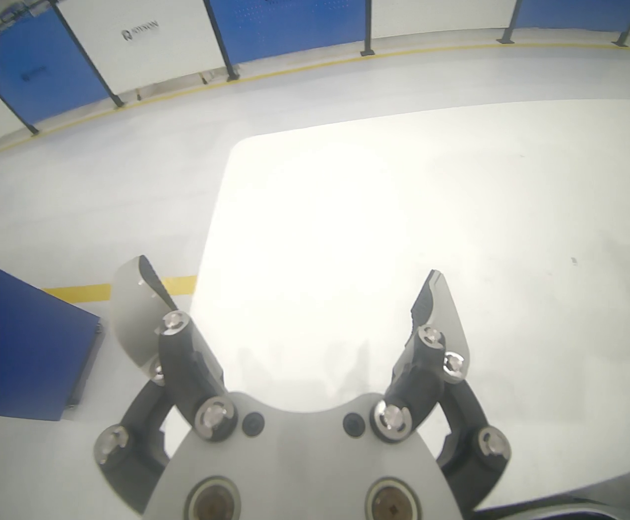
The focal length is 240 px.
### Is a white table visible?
yes

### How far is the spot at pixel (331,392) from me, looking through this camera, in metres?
Its depth is about 0.23 m.

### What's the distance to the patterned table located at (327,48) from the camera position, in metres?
I don't see any patterned table in this image.

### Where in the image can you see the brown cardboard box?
The camera can't see the brown cardboard box from here.

